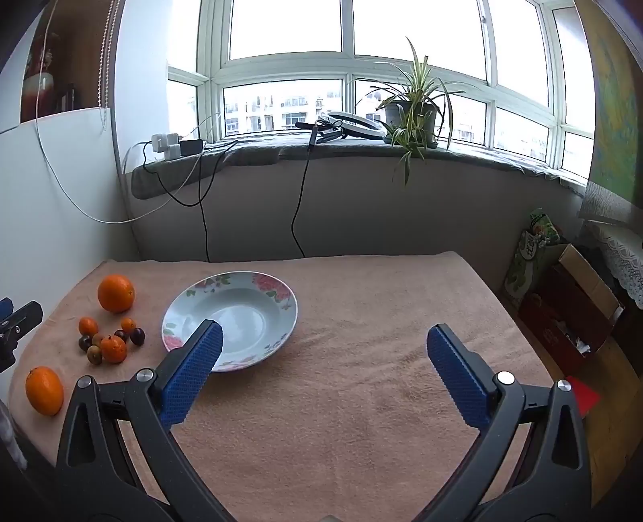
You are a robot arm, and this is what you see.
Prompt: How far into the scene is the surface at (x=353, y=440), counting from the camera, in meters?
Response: 0.172 m

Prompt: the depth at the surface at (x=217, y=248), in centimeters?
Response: 58.0 cm

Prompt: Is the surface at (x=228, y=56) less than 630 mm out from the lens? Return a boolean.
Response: False

